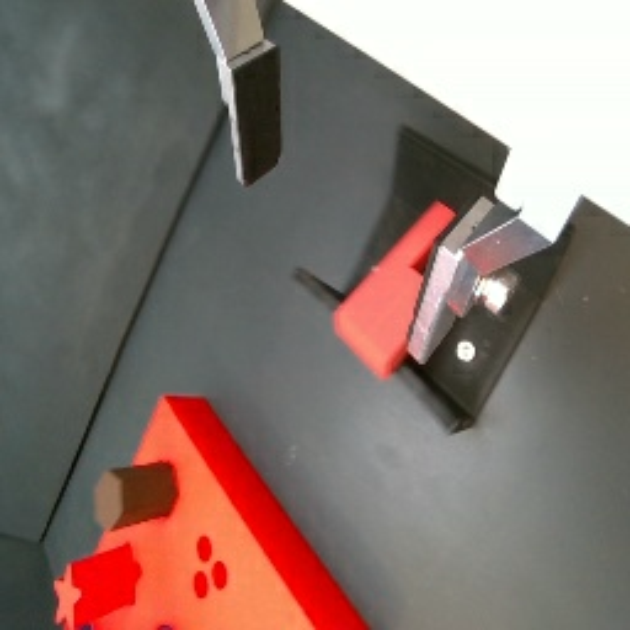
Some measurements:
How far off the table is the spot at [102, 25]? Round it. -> About 4 inches
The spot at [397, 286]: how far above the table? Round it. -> About 2 inches
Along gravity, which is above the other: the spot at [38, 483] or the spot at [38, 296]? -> The spot at [38, 296]
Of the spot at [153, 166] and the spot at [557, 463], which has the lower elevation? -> The spot at [557, 463]
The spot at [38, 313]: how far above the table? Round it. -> About 3 inches
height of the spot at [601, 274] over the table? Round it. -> About 0 inches
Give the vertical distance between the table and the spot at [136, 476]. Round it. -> About 3 inches
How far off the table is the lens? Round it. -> About 11 inches
